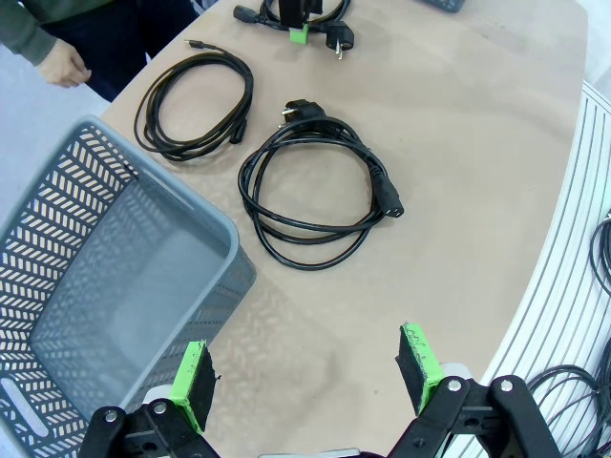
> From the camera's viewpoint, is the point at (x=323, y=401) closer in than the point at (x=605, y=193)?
yes
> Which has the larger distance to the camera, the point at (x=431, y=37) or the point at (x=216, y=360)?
the point at (x=431, y=37)
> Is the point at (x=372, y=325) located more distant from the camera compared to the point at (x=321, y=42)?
no
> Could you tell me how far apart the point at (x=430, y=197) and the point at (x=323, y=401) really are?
24.6 centimeters
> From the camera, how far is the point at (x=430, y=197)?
36.6 centimeters
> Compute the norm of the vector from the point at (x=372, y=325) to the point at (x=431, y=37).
41.5 centimeters
